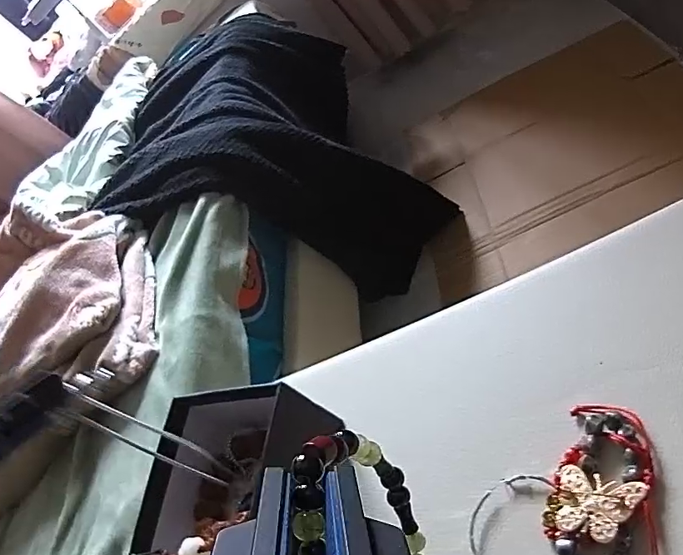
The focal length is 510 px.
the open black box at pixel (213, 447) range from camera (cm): 33.1
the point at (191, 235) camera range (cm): 60.5
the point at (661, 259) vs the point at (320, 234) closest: point at (661, 259)
